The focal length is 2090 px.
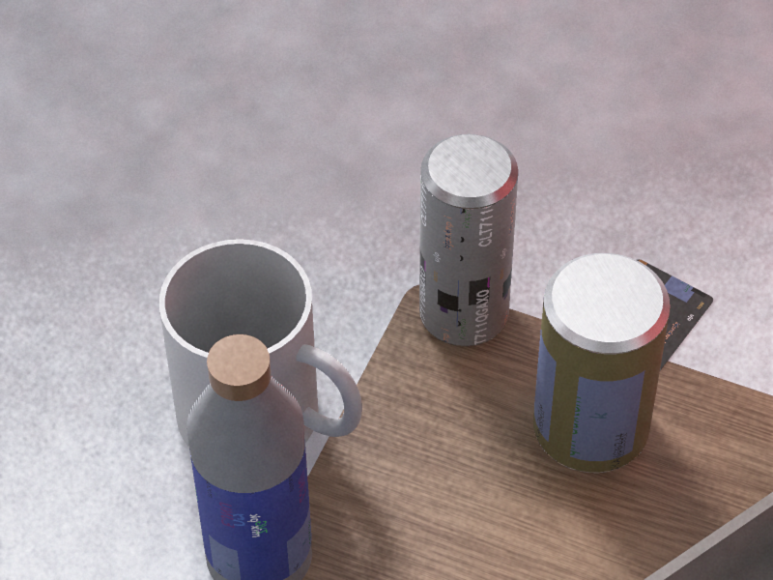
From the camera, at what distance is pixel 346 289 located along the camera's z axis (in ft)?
4.109

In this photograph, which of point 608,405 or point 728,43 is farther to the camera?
point 728,43

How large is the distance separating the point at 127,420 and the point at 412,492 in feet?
0.557

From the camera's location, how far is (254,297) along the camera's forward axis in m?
1.176

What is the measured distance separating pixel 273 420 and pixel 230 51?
16.54 inches

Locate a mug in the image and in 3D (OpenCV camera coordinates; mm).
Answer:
(255, 307), at (-74, 10, 1184)

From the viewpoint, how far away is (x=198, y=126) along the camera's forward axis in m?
1.333

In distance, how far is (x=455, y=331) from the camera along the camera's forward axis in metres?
1.210

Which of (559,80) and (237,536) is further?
(559,80)

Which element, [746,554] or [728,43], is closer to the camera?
[746,554]

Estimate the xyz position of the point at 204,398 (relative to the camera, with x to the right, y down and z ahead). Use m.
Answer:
(-0.089, 0.053, 1.023)

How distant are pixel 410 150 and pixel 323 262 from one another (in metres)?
0.104

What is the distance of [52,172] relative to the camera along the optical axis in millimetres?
1310

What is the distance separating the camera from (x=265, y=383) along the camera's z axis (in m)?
1.000

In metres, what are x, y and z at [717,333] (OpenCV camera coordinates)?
(0.195, 0.026, 1.230)

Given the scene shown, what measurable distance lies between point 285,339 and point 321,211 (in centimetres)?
20.5

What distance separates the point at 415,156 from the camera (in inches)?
51.84

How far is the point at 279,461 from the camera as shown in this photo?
1.028 meters
